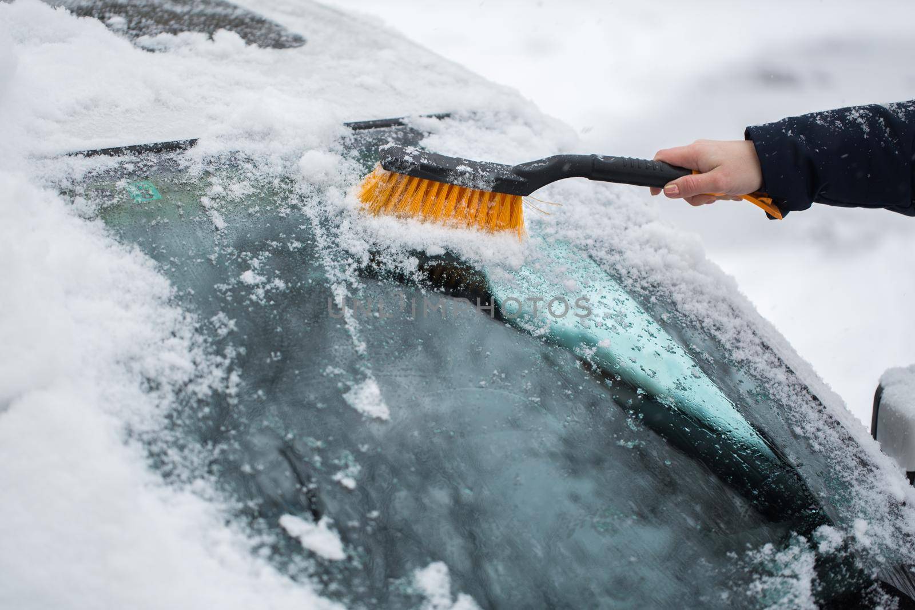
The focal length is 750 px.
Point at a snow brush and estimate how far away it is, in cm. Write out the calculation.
Location: (496, 186)
Edges: (357, 193), (767, 196)
Apparent size = sqrt((767 - 357)^2 + (196 - 193)^2) = 410 px
True size: about 39.3 cm
Distance from the camera = focal length * true size / apparent size = 750 * 39.3 / 410 = 71.9 cm
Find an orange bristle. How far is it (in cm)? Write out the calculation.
Location: (441, 202)
Edges: (361, 187), (524, 216)
Apparent size = sqrt((524 - 361)^2 + (216 - 187)^2) = 166 px
True size: about 15.9 cm
Distance from the camera = focal length * true size / apparent size = 750 * 15.9 / 166 = 71.8 cm
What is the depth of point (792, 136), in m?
0.755
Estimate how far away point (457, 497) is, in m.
0.511
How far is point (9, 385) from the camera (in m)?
0.487
